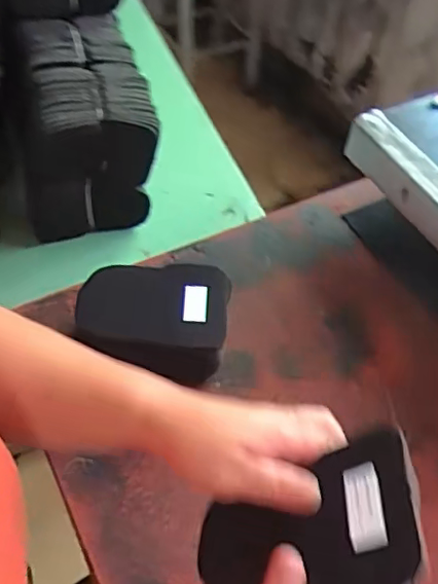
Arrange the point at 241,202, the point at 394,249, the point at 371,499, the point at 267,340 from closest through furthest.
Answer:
the point at 371,499
the point at 267,340
the point at 394,249
the point at 241,202

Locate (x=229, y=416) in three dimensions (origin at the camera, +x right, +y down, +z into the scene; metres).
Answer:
(0.007, 0.081, 0.394)

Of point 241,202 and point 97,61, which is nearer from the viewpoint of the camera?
point 97,61

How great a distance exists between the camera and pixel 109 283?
61.2 centimetres

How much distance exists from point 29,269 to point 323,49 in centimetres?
147.9

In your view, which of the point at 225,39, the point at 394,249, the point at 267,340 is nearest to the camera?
the point at 267,340

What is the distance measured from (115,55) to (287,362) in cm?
45.2

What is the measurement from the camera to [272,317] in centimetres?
67.0

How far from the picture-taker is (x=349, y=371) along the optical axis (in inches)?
25.28

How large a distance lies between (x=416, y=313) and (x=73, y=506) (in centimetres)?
40.3

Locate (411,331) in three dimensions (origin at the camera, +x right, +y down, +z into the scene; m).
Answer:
(0.212, 0.043, 0.655)

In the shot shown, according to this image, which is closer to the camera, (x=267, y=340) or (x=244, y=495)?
(x=244, y=495)

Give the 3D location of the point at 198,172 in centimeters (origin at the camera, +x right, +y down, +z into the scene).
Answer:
(-2.9, -17.5, 87.3)

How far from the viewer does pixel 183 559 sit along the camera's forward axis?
1.697 ft

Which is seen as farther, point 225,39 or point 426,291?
point 225,39

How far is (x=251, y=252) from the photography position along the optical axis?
712mm

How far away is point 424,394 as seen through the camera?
620 millimetres

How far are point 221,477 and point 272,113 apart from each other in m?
1.93

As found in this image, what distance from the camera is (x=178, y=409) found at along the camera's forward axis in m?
0.40

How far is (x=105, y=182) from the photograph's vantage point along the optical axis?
2.512 ft

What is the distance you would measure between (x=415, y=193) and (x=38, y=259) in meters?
0.49

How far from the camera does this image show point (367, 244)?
73.5cm

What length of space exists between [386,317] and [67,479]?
370 millimetres
